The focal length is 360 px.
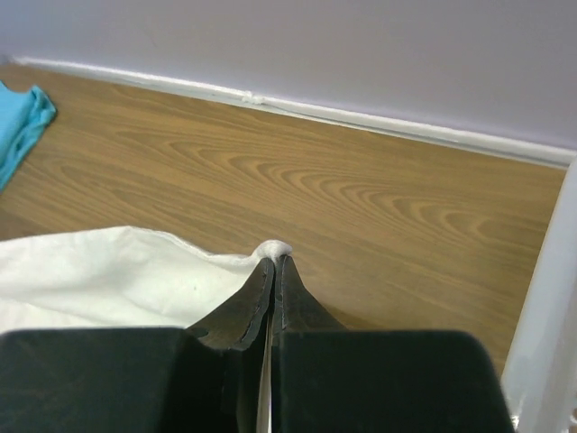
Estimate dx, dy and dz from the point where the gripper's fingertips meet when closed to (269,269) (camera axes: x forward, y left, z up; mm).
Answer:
(-23, 2, 1)

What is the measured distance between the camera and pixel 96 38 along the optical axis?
0.462 metres

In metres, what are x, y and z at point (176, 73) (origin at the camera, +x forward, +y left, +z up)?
(0.446, 0.144, 0.183)

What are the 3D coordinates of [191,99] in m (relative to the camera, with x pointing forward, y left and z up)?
(0.427, 0.119, 0.144)

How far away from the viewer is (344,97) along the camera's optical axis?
1.101 ft

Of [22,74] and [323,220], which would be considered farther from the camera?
[22,74]

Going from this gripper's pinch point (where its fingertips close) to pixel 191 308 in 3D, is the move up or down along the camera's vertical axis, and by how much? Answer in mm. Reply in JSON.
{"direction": "down", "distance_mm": 51}

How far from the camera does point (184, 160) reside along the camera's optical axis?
391 millimetres

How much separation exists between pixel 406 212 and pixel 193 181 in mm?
216

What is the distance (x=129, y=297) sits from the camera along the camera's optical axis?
301 mm

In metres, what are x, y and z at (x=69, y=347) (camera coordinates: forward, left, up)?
(0.033, 0.021, -0.012)

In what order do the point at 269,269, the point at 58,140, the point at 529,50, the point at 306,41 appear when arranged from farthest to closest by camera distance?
the point at 58,140, the point at 306,41, the point at 529,50, the point at 269,269

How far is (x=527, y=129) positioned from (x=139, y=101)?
43.4 centimetres

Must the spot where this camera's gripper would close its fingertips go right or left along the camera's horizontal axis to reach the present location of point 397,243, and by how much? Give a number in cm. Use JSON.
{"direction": "right", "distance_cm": 8.7}

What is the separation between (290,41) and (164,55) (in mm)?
197

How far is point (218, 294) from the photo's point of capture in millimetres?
270

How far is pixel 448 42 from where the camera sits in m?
0.232

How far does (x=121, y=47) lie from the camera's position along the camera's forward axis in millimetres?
453

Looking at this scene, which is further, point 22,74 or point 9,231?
point 22,74

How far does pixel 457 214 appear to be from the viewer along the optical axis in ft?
0.874

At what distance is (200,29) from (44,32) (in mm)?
347

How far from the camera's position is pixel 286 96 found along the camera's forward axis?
375mm

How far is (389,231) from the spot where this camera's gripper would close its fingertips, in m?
0.155

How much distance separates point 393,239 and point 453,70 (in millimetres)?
129

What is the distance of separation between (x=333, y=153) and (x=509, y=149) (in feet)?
0.464

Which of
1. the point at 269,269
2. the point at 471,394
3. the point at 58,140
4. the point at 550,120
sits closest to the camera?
the point at 471,394

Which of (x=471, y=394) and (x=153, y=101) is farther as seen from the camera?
(x=153, y=101)
